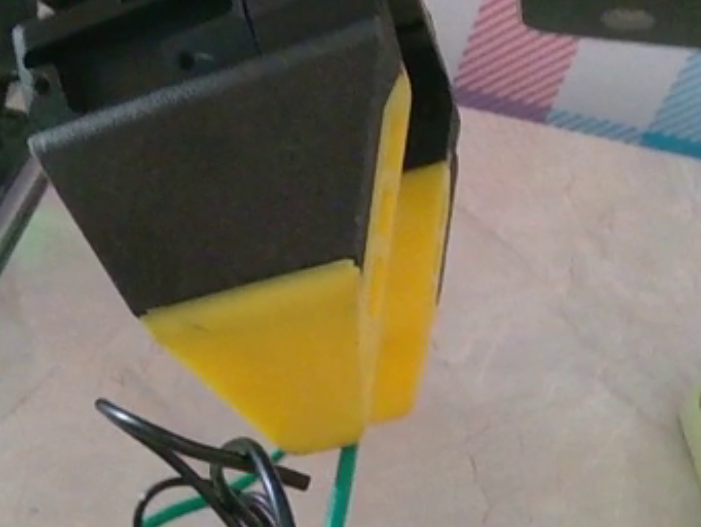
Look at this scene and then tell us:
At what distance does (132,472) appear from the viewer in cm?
30.8

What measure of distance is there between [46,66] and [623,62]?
62.2 centimetres

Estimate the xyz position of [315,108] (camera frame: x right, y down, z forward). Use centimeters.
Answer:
(-0.5, -2.2, 11.6)

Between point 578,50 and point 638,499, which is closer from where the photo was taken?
point 638,499

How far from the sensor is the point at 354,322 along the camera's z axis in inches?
4.65

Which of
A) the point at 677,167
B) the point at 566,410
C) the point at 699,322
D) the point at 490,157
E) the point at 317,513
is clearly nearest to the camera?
the point at 317,513

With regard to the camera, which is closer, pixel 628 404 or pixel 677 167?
pixel 628 404

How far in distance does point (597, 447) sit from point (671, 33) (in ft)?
0.874

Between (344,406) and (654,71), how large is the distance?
0.629m

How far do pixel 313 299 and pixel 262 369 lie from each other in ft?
0.054

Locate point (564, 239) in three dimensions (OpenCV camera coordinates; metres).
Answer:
(0.133, -0.014, 0.518)

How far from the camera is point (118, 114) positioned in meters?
0.122

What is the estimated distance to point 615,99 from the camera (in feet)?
2.283

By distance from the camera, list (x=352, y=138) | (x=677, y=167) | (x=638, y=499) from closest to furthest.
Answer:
(x=352, y=138) → (x=638, y=499) → (x=677, y=167)

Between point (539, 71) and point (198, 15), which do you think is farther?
point (539, 71)

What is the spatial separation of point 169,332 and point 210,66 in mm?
41

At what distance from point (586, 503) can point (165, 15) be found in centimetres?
30.1

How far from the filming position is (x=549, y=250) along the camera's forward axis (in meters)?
0.505

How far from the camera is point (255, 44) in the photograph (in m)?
0.122

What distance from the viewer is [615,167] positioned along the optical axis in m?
0.612

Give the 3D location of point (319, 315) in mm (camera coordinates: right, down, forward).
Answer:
(-5, 8, 117)

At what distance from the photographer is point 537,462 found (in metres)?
0.369

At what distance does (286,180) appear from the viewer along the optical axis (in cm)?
11.6
